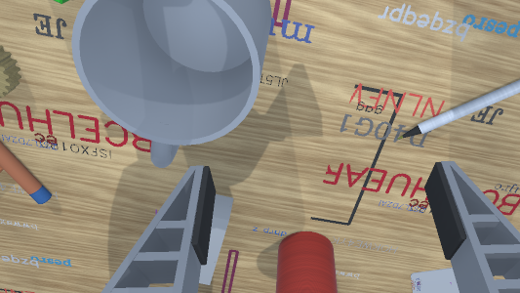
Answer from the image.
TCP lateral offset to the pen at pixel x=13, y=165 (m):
0.207 to the left
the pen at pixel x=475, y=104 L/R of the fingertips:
right
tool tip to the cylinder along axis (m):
0.035
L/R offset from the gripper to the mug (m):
0.075 to the left
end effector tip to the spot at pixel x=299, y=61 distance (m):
0.138
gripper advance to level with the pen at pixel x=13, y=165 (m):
0.105
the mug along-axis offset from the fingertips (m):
0.128
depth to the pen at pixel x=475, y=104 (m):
0.247
